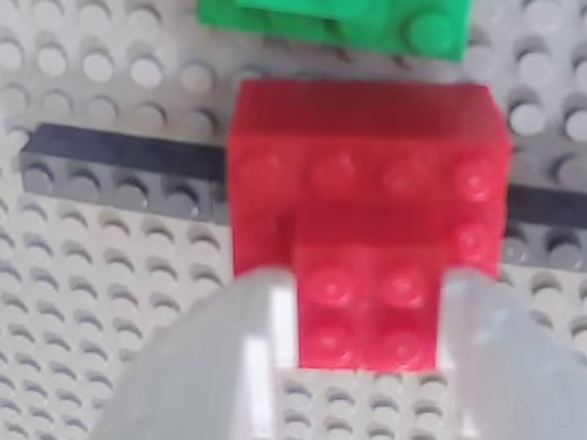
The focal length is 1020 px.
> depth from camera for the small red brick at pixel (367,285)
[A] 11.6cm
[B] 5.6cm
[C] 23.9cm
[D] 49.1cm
A
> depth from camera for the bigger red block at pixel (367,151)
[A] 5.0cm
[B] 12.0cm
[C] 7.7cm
B
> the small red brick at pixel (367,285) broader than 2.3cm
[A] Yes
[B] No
A
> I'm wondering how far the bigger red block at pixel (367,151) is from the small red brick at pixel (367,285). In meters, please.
0.016m
